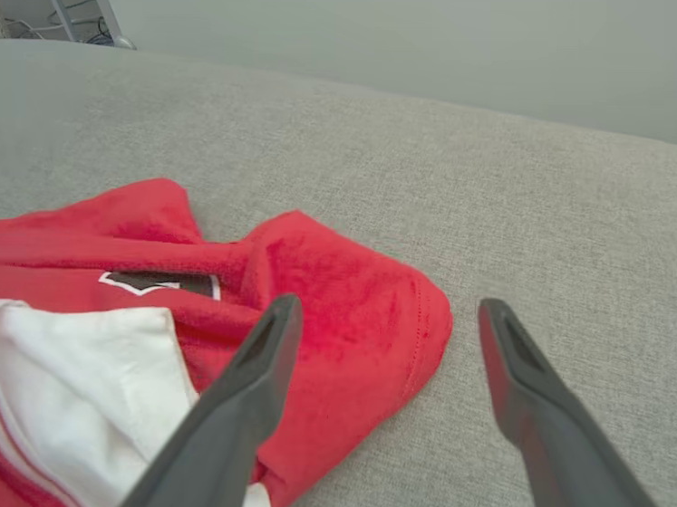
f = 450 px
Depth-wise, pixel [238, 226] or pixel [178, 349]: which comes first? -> Checking pixel [238, 226] against pixel [178, 349], the one with less depth is pixel [178, 349].
